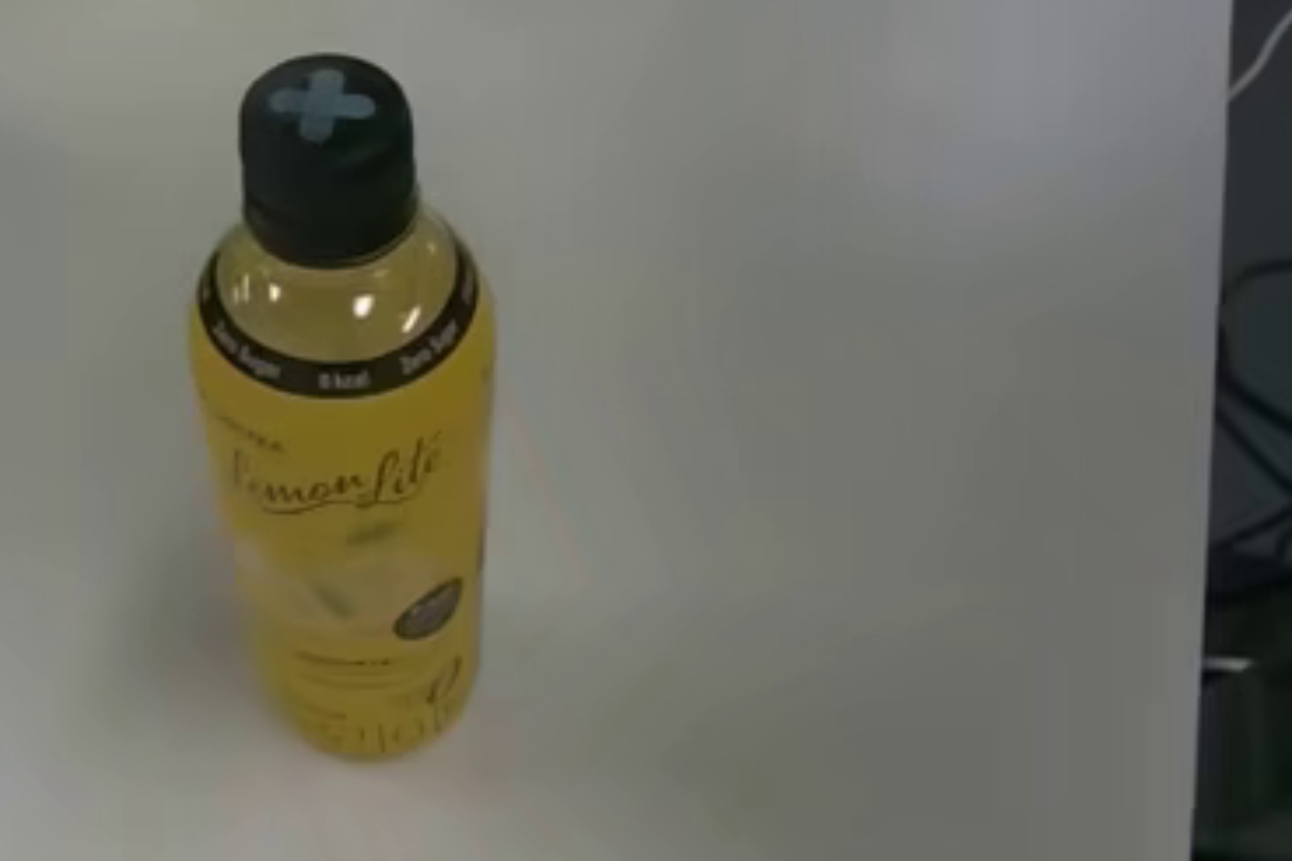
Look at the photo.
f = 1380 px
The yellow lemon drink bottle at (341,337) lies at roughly 0.25 m from the camera.
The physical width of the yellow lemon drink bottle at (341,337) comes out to 0.06 m.
